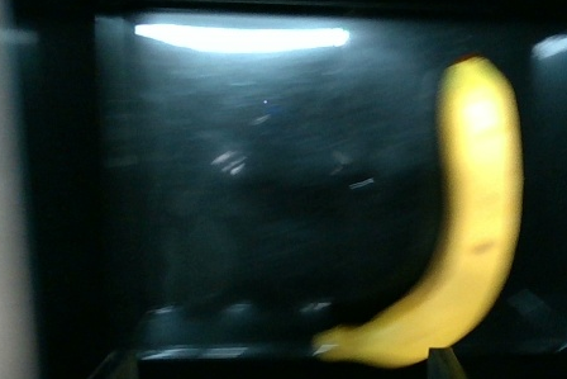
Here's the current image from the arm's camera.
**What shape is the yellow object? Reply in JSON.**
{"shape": "curved"}

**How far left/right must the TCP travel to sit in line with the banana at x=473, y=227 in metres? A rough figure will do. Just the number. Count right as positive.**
+0.10

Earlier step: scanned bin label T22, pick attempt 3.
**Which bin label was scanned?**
T22

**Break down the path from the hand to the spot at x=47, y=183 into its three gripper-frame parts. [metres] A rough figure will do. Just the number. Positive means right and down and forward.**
(-0.11, -0.05, +0.06)

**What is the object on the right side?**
A banana

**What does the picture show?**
A yellow banana lies on a dark, shiny surface with bright light reflections.

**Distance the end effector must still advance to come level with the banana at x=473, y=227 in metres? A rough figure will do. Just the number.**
0.11

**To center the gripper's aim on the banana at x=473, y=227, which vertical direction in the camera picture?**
up

